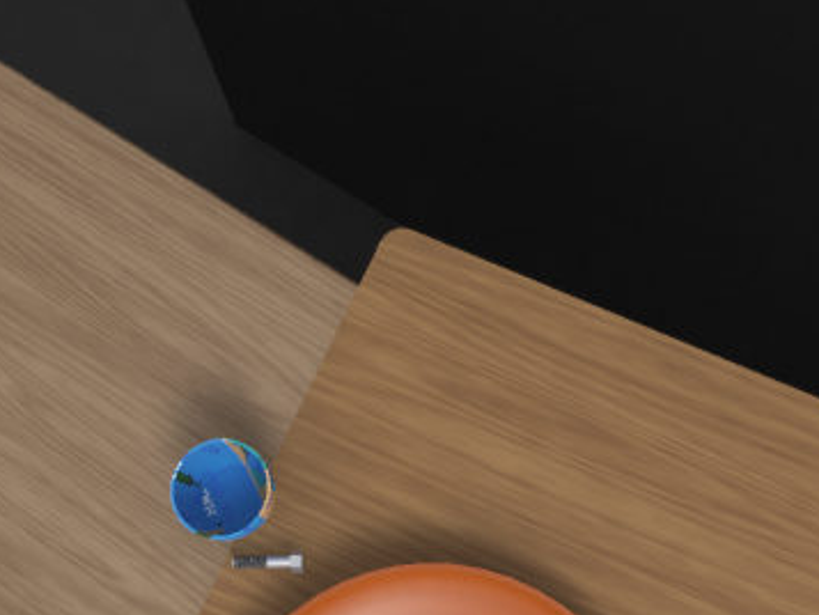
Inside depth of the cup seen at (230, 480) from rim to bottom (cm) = 3.5
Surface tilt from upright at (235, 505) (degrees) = 90
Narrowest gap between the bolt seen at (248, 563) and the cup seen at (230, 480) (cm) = 1.0
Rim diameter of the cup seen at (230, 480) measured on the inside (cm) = 4.3
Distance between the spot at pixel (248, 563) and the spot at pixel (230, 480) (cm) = 4.2
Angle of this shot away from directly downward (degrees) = 18
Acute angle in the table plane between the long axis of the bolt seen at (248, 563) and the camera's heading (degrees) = 87
